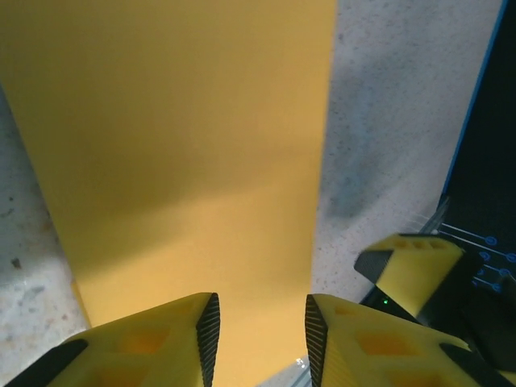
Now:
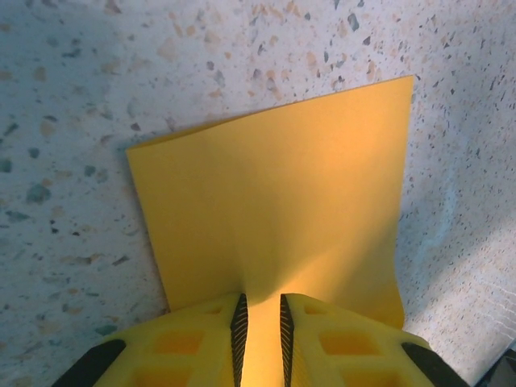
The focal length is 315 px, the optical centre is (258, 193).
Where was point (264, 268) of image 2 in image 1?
[107, 101]
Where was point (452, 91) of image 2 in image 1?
out of view
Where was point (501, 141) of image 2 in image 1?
[364, 34]
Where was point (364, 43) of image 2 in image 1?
out of view
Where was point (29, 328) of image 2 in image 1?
out of view
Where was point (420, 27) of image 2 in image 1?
out of view
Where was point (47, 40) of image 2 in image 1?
out of view
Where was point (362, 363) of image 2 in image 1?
on the gripper
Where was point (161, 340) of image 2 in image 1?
on the gripper
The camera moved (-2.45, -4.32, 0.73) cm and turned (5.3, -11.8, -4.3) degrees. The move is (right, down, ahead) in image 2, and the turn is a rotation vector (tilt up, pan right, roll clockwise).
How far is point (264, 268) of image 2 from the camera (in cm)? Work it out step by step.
Match in image 1: (107, 101)
Lens distortion: small
Without the rotation = (107, 101) rotated by (-5.3, 11.8, 4.3) degrees = (188, 129)
Disparity in y = 129 - 268 = -139 px
Pixels from centre = 129 - 193 = -64 px
Depth = (focal length · move down - pixels from centre · move ahead) / disparity = (315 · (-4.32) - (-64) · 0.73) / (-139) = (-1360.8 - (-46.72)) / (-139) = -1314.08 / (-139) = 9.5 cm
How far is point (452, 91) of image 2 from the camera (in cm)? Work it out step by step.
Match in image 1: out of view, so can't triangulate
Depth by eye ≈ 12.2 cm
